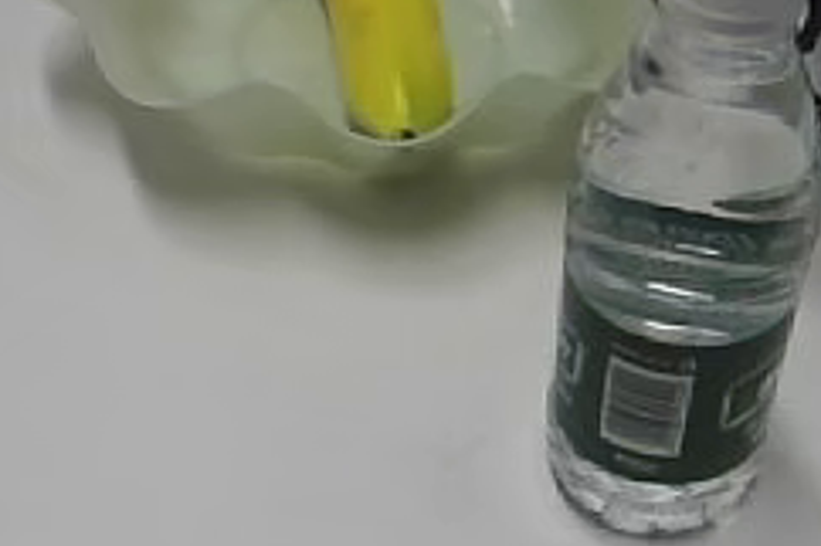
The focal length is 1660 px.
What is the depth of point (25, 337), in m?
0.469
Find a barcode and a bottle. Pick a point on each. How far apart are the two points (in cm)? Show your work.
Barcode: at (642, 405), depth: about 40.0 cm
Bottle: at (697, 195), depth: about 35.9 cm
Gap in the image plane: about 4.8 cm
Depth gap = 40.0 - 35.9 = 4.1 cm
Total distance = sqrt(gap in the image plane^2 + depth gap^2) = sqrt(4.8^2 + 4.1^2) = 6.3 cm
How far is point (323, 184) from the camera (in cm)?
52.3
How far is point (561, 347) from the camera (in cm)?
41.3
